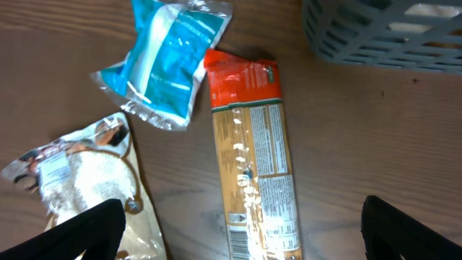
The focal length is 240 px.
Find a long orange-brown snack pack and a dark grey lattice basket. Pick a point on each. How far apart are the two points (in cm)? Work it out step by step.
Long orange-brown snack pack: at (246, 97), depth ≈ 25.3 cm
Dark grey lattice basket: at (355, 37), depth ≈ 16.3 cm
Offset across the image ≈ 7.7 cm
Depth offset = 25.3 - 16.3 = 9.0 cm
Total distance = sqrt(offset across the image^2 + depth offset^2) = sqrt(7.7^2 + 9.0^2) = 11.8 cm
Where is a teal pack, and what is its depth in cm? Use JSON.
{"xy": [156, 79], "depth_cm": 25.1}
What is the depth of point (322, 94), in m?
0.279
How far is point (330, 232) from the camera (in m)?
0.277
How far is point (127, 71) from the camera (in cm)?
23.6
